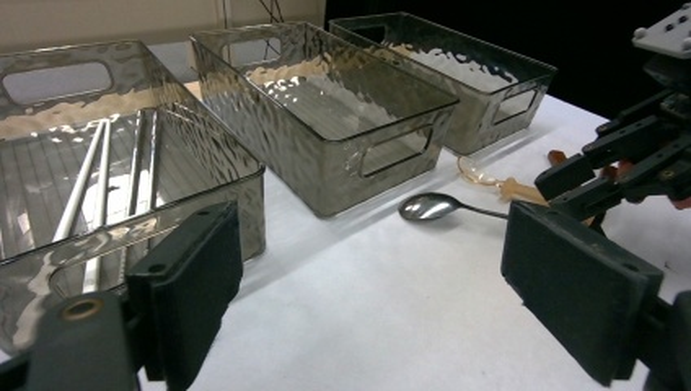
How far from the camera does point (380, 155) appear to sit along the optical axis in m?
0.368

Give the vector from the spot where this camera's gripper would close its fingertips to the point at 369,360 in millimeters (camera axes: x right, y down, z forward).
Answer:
(4, 90, 95)

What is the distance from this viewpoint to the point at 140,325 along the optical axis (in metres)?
0.063

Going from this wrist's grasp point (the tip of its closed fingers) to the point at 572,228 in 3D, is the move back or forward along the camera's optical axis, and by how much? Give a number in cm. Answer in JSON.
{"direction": "back", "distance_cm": 3.4}

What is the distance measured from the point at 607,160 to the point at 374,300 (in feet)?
0.688

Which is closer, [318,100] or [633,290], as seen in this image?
[633,290]

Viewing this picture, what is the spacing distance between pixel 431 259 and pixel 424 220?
0.043m

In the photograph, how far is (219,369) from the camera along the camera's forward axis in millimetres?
197

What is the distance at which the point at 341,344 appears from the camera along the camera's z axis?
21.5 cm

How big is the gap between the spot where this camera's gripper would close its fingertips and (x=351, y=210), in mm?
192

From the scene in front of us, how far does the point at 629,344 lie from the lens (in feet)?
0.214

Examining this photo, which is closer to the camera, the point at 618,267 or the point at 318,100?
the point at 618,267

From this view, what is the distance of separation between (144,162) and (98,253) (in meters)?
0.175

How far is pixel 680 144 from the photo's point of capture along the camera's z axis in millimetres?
223

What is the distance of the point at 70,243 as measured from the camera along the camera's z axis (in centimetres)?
16.1

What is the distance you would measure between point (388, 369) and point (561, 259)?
0.157 metres

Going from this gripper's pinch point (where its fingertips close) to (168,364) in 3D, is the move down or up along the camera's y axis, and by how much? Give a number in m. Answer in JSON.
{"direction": "down", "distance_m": 0.024}

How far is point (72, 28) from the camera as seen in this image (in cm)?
86.8

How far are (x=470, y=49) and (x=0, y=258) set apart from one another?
54.1cm

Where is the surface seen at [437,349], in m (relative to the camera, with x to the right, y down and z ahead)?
(0.057, 0.095, 0.218)

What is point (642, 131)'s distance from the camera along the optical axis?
0.253 m

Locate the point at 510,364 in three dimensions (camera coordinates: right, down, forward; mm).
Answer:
(101, 103, 216)

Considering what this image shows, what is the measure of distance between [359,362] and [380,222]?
0.121 m

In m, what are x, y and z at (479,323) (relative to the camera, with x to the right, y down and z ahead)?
(0.090, 0.085, 0.235)

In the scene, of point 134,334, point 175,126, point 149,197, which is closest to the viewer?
point 134,334

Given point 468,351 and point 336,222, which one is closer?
point 468,351

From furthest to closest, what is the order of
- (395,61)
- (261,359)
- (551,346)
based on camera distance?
(395,61), (551,346), (261,359)
